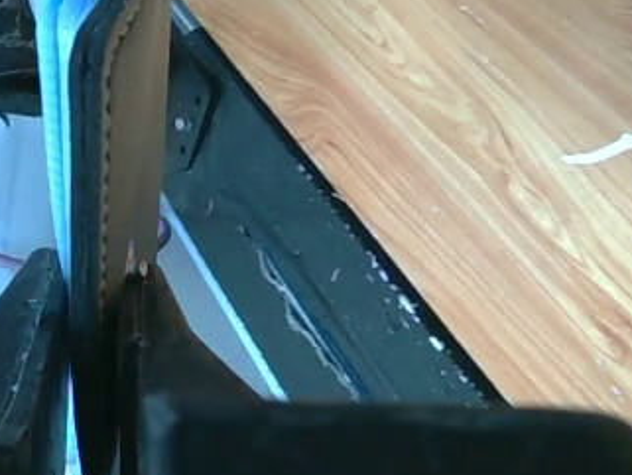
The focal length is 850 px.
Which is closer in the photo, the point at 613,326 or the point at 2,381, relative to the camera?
the point at 2,381

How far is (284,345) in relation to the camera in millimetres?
494

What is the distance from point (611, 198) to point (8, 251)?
2.522ft

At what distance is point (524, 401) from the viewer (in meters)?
0.367

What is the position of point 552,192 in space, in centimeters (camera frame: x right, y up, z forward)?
(8.5, 1.8, 34.0)

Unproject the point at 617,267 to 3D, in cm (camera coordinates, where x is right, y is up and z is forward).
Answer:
(10.2, -0.9, 32.4)

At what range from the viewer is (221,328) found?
0.549 meters

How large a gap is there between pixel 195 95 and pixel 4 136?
1.531ft

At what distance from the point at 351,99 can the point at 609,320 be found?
0.157 metres

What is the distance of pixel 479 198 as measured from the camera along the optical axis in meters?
0.368

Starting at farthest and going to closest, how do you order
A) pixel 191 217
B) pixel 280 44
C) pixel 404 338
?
pixel 191 217
pixel 280 44
pixel 404 338

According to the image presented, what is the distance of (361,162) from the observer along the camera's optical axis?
422 mm

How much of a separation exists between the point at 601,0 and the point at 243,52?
0.228m

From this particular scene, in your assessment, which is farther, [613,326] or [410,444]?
[613,326]

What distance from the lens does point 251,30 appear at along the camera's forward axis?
48.1cm

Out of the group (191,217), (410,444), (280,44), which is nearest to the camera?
(410,444)

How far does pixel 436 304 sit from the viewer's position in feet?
1.307

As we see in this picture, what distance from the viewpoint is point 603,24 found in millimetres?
312

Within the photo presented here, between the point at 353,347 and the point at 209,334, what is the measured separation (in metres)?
0.350

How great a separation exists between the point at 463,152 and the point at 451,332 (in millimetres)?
79

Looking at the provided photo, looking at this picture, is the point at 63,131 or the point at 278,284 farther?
the point at 278,284

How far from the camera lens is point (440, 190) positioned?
1.261 ft

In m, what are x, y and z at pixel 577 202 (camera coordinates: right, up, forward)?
(0.092, 0.014, 0.332)
